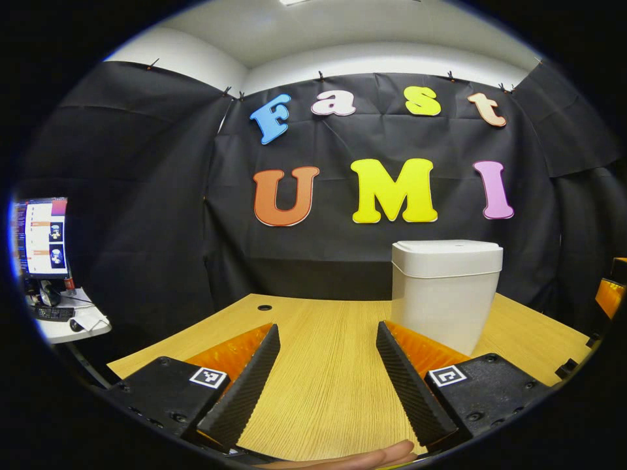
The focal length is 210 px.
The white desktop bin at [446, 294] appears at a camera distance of 9.8 inches.
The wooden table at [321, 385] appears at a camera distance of 10.7 inches.
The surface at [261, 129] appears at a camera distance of 34.1 inches.
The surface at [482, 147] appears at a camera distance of 23.7 inches.
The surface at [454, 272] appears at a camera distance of 9.6 inches.
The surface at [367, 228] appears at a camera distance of 29.4 inches.
